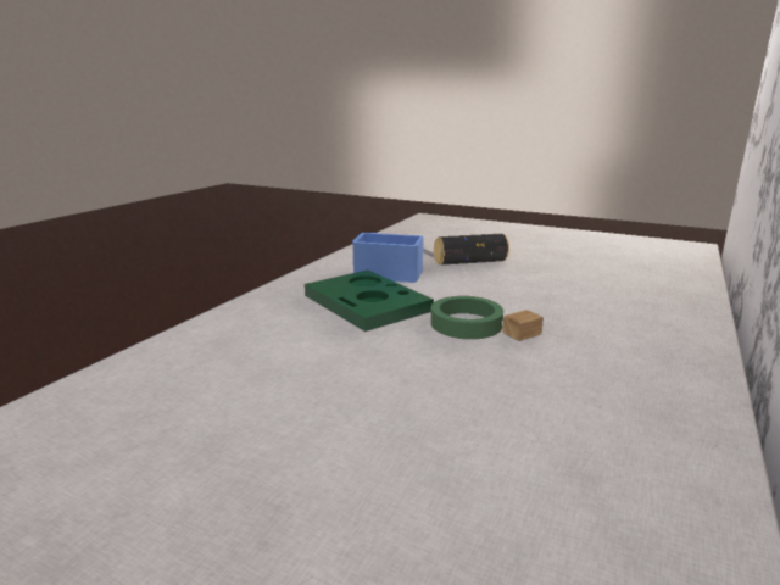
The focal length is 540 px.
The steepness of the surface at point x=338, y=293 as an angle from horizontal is 2 deg.
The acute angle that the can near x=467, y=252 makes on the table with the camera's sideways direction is 12 deg.
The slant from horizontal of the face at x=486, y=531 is 0 deg.
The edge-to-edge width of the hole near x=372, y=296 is 5cm.
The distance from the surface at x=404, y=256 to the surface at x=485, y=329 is 25cm.
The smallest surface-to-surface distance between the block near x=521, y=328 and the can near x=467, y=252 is 27cm.
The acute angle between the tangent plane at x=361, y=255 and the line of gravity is 0 deg.
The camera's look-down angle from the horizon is 20 deg.
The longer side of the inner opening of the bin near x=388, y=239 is 10cm.
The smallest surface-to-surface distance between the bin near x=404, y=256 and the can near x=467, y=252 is 4cm.
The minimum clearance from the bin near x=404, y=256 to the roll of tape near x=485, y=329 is 14cm.
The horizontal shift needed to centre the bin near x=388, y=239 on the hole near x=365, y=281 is 10cm.
